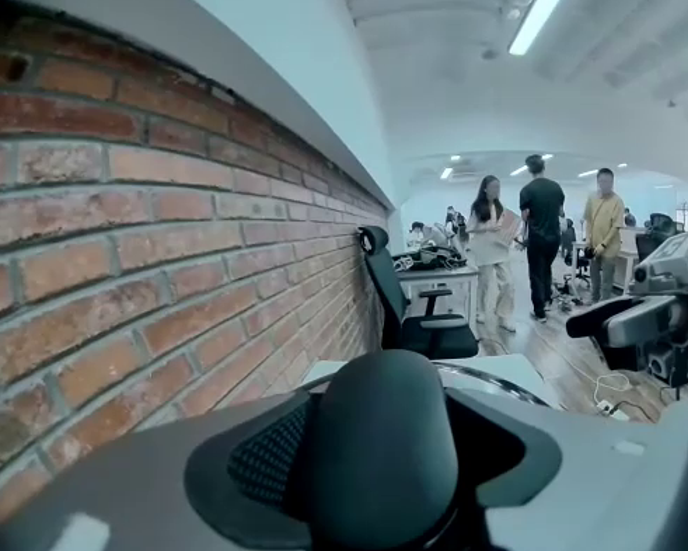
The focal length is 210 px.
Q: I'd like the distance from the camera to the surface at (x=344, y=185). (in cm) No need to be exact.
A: About 109 centimetres
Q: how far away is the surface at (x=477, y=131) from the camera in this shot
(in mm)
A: About 2096 millimetres
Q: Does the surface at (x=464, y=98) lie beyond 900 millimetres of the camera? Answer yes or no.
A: Yes
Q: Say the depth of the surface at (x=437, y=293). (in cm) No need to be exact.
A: About 144 centimetres
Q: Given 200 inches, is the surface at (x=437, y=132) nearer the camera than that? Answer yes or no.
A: Yes
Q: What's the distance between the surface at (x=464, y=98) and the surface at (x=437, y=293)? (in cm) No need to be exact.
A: About 256 centimetres
